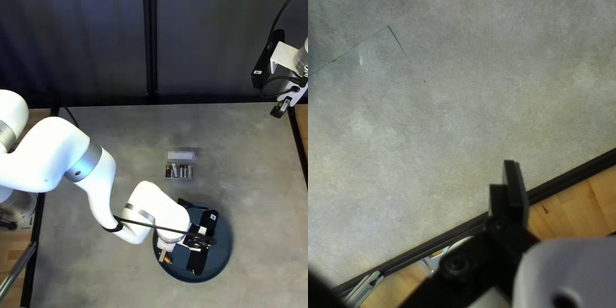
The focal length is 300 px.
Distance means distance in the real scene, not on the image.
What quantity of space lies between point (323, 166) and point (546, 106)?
0.33m

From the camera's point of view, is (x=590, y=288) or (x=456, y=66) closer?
(x=590, y=288)

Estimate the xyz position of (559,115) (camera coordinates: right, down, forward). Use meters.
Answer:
(0.137, -0.054, 0.421)

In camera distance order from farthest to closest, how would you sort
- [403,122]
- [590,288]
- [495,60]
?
1. [403,122]
2. [495,60]
3. [590,288]

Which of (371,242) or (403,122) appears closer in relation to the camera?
(403,122)

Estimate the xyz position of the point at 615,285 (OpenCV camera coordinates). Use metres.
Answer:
(0.033, 0.028, 0.065)

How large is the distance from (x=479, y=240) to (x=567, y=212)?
0.43m

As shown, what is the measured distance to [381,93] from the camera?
40.3 cm

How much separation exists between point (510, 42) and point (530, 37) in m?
0.03

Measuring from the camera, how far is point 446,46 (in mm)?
382

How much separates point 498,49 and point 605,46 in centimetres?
13.9

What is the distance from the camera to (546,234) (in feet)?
1.67

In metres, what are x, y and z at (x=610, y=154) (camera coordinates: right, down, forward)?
(0.220, 0.001, 0.442)

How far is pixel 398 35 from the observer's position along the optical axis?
14.80 inches

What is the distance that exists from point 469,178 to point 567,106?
173 mm

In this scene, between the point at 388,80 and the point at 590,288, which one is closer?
the point at 590,288

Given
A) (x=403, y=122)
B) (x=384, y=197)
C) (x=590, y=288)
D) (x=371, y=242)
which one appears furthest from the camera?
(x=371, y=242)

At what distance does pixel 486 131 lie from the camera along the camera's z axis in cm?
42.8

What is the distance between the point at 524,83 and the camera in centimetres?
40.2

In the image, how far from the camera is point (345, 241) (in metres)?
0.50

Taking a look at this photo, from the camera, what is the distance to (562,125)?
427 mm

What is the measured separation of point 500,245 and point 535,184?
0.38 metres

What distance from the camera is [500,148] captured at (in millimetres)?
438
